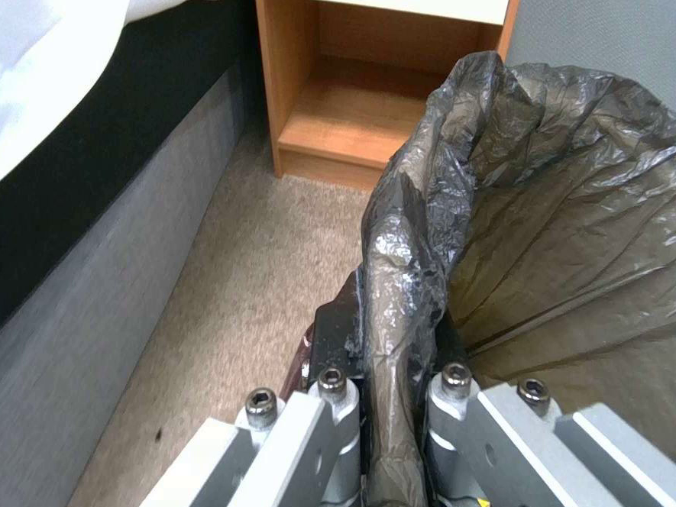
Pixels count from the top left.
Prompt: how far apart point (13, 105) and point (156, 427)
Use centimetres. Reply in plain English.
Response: A string stretched from point (13, 105) to point (156, 427) would measure 35.2cm.

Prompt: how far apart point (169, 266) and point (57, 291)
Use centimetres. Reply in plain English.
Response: A string stretched from point (169, 266) to point (57, 291) would measure 20.8cm.

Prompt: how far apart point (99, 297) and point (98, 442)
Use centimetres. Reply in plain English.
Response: A string stretched from point (99, 297) to point (98, 442) would measure 15.8cm.

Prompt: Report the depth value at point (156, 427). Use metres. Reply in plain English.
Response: From the lens, point (156, 427) is about 0.513m away.

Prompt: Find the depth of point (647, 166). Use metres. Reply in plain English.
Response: Measured from the camera, point (647, 166) is 0.189m away.

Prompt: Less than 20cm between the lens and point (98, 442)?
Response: No.

